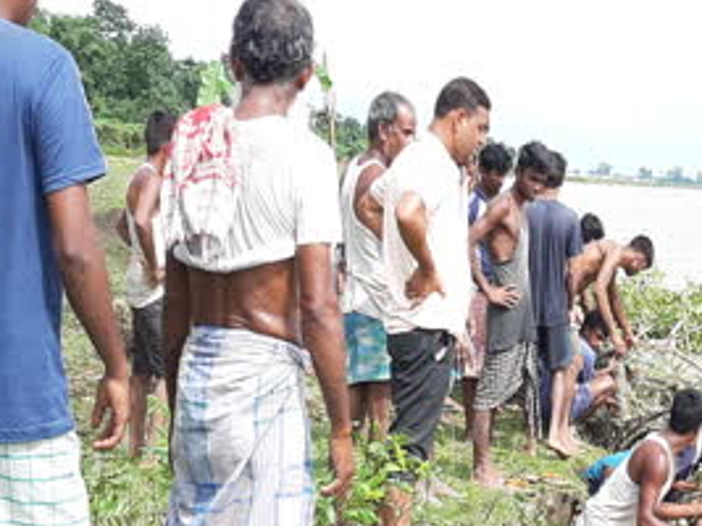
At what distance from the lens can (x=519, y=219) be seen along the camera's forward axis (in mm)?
6807

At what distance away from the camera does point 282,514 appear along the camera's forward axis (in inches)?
112

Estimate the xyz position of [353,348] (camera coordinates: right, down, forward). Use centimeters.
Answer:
(2, 36, 516)

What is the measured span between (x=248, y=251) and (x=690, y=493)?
4.14 metres

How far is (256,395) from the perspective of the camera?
283 centimetres

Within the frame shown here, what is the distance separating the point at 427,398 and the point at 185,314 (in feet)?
7.03

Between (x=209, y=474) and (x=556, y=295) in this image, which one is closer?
(x=209, y=474)

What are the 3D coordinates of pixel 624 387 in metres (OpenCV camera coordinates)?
(1.93, 0.88, 8.49)

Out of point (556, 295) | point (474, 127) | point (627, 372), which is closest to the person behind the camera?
point (474, 127)

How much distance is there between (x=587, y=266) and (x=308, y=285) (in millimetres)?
5868

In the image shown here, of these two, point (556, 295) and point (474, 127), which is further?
point (556, 295)

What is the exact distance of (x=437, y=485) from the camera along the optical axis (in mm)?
6053

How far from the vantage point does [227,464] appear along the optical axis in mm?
2831

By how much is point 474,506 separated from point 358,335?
1.38m

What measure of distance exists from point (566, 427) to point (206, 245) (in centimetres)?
532

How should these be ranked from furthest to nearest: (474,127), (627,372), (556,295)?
(627,372) → (556,295) → (474,127)

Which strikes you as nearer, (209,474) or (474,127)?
(209,474)

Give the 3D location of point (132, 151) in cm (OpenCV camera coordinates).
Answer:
(-617, -315, 3720)

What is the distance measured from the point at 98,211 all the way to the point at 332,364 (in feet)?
57.8

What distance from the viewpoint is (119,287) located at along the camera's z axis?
44.2ft

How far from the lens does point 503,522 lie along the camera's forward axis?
5.85 metres

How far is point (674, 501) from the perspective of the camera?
6.05m

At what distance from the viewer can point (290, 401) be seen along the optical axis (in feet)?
9.41
